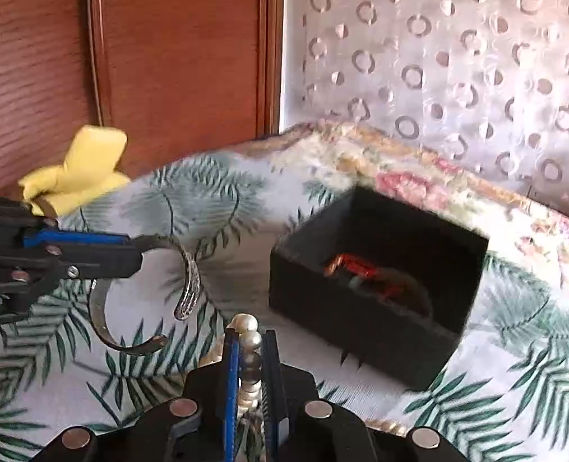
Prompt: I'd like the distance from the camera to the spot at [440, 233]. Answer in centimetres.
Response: It's about 26 cm away.

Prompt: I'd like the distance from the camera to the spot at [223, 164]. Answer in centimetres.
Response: It's about 46 cm away.

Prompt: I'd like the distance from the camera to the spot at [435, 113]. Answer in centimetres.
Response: It's about 182 cm away.

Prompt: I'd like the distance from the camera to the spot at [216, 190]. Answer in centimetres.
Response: It's about 40 cm away.

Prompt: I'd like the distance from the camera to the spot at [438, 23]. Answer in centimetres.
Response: It's about 155 cm away.

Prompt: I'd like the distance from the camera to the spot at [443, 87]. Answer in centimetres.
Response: It's about 172 cm away.

